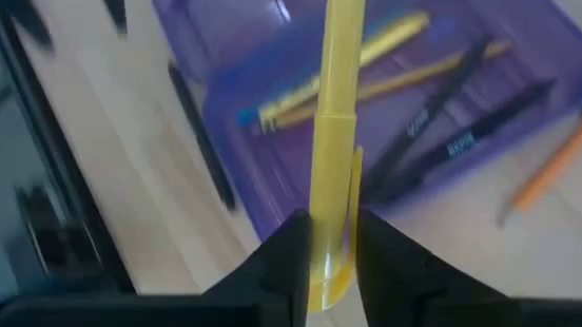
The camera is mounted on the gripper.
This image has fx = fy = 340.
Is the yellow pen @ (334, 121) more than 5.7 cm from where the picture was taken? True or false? true
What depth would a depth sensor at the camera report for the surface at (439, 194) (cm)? It's about 21.5 cm away.
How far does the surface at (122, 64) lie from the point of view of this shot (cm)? Close to 31.9 cm.
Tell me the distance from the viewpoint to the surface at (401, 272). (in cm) Roughly 6.8 cm.
